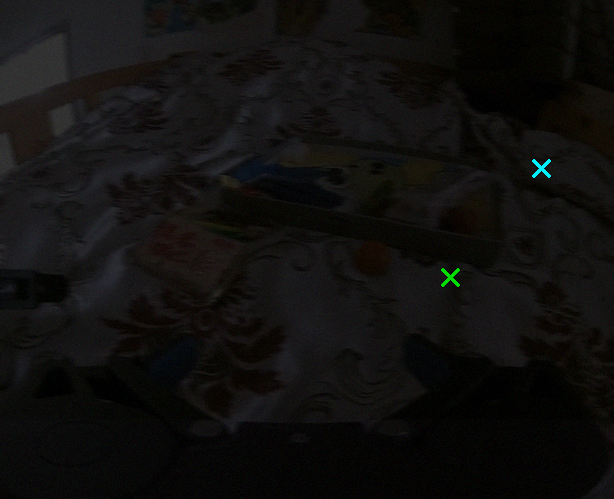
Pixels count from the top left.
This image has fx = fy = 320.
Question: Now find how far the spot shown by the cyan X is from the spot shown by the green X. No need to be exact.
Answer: 347 millimeters

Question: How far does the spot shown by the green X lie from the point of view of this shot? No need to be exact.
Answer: 307 millimeters

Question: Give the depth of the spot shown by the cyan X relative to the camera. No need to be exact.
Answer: 441 millimeters

